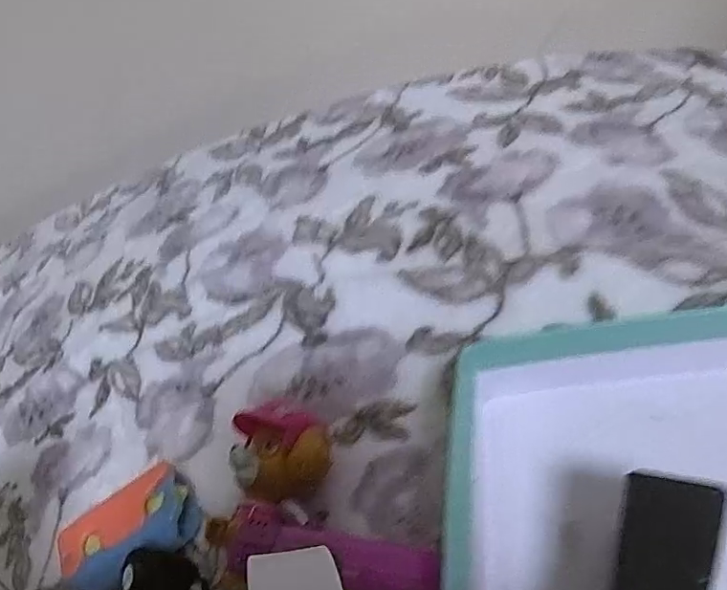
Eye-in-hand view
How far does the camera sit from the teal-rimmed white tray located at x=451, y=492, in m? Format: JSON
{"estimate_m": 0.169}
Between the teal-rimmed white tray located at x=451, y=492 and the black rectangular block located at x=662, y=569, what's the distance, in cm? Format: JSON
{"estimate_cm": 6.9}
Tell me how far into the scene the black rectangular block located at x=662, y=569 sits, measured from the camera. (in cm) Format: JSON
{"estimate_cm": 12.0}
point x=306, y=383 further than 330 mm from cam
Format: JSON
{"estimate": false}
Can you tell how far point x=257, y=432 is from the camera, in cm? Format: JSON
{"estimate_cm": 21.4}
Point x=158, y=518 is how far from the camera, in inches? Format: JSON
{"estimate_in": 8.5}
